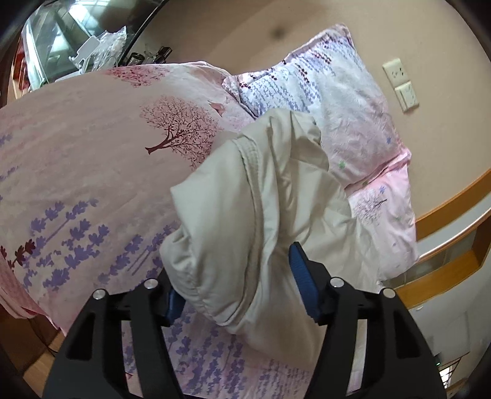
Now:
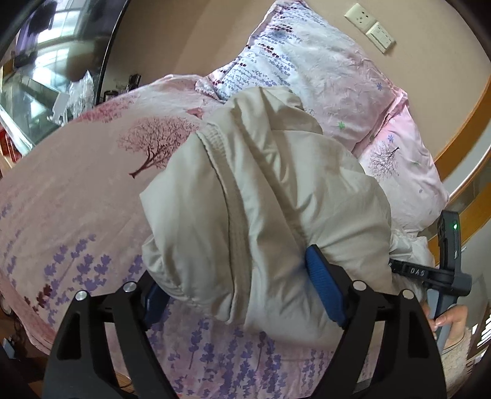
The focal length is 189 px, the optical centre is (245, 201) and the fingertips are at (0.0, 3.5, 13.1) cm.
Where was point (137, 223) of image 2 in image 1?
[142, 202]
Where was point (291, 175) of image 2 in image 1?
[294, 204]
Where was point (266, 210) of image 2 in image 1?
[278, 233]
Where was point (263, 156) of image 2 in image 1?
[281, 181]
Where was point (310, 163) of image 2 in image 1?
[310, 197]
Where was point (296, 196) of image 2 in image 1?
[293, 224]
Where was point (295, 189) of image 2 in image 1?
[294, 218]
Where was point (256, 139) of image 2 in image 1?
[279, 163]
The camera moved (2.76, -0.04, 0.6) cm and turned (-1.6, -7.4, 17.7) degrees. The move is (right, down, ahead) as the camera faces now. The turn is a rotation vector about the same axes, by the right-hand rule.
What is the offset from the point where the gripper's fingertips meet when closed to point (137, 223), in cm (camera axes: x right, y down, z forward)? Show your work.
Same point in image 1: (142, 202)
Lens distortion: too large to triangulate
Estimated depth ≈ 12.7 cm
Right of the camera ≈ -8.2 cm
Down from the camera ≈ 1.7 cm
From the fingertips = (right, down, depth) − fingertips = (-8.2, 1.7, 12.7) − (0.0, 3.5, 13.1) = (-8.2, -1.8, -0.4) cm
Between the fingers? no
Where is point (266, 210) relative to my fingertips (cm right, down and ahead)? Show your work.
Same point in image 1: (278, 233)
Lens distortion: small
Without the rotation = (278, 233) rotated by (1.6, 7.4, -17.7) degrees = (311, 213)
Disparity in x = 311 − 266 = 45 px
Pixels from centre = 311 − 245 = 66 px
Depth = (focal length × move right − pixels from centre × move ahead) / disparity = (189 × 2.76 − 66 × 0.6) / 45 = (521.64 − 39.6) / 45 = 482.04 / 45 = 10.7 cm
Right of the camera = (x − centre x) × depth / focal length = (266 − 245) × 10.7 / 189 = 1.2 cm
Down from the camera = (y − centre y) × depth / focal length = (210 − 201) × 10.7 / 189 = 0.5 cm
From the fingertips = (right, down, depth) − fingertips = (1.2, 0.5, 10.7) − (0.0, 3.5, 13.1) = (1.2, -3.0, -2.4) cm
Between the fingers? no
